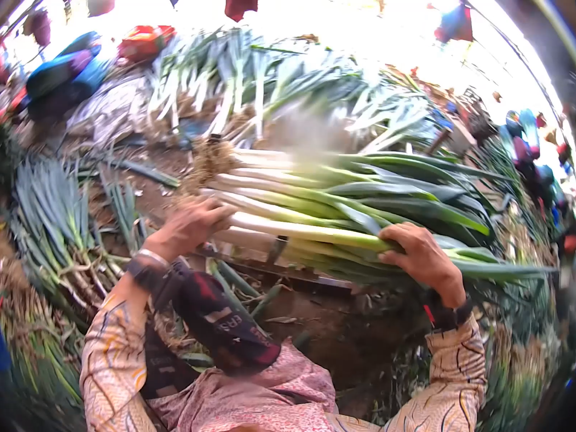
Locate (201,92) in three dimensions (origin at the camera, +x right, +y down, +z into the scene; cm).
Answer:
(-46.6, -67.3, 100.7)

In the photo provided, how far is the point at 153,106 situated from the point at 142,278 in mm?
1117

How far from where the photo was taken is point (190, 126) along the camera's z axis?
0.976 metres

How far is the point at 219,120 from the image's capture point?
37.79 inches

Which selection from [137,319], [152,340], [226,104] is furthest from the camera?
[226,104]

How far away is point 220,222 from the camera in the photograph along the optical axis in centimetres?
36.2

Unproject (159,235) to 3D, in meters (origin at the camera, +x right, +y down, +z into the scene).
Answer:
(-0.192, 0.031, 0.294)

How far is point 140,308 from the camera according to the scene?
242 millimetres

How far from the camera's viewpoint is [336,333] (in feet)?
2.511

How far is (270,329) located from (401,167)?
667 mm

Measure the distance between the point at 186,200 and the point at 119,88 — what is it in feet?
4.926

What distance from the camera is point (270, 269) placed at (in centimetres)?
63.5

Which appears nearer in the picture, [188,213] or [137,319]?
[137,319]

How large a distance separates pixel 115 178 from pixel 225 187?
0.670 m

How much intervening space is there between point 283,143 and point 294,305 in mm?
703

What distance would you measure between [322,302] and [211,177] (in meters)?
0.636

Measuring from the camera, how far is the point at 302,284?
2.629 ft

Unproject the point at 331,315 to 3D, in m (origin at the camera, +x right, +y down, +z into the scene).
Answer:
(0.174, 0.388, 0.790)

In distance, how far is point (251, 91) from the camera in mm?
1036

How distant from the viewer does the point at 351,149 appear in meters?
1.024

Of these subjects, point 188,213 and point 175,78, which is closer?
point 188,213

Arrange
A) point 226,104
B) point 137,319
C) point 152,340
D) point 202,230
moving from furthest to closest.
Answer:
point 226,104 → point 152,340 → point 202,230 → point 137,319

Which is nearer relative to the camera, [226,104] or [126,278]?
[126,278]
